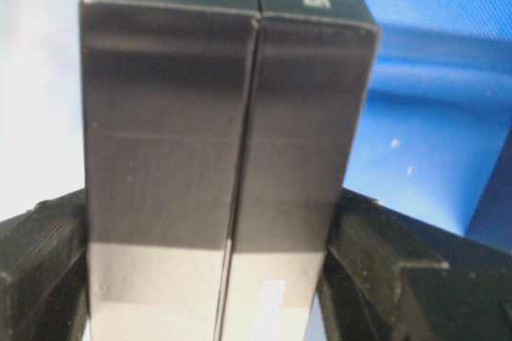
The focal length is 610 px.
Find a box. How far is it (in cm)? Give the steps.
Pixel: (212, 129)
Edge pixels: (84, 158), (347, 158)
Apparent size = 347 - 84 = 263 px
Physical size ≈ 4.8 cm
Distance = focal length · physical size / apparent size = 610 · 4.8 / 263 = 11.1 cm
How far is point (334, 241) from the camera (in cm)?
13.2
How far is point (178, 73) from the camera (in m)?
0.098
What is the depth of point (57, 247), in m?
0.118
